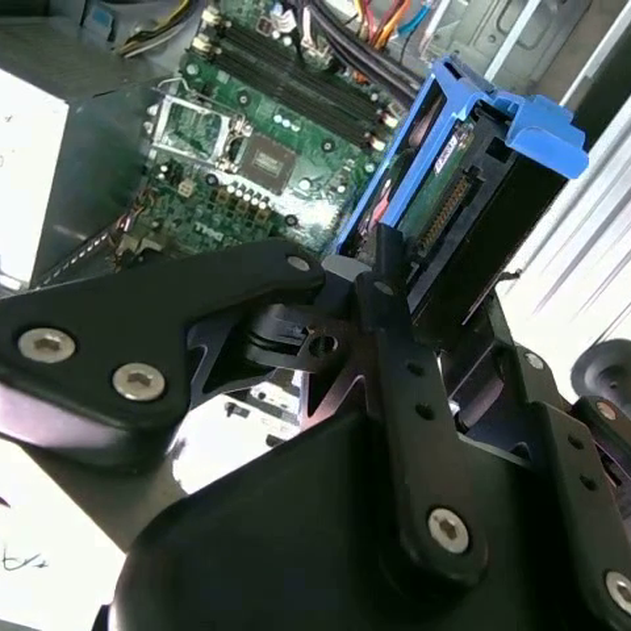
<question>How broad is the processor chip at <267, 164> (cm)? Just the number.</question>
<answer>4.1</answer>
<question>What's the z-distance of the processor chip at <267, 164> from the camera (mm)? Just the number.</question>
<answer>437</answer>
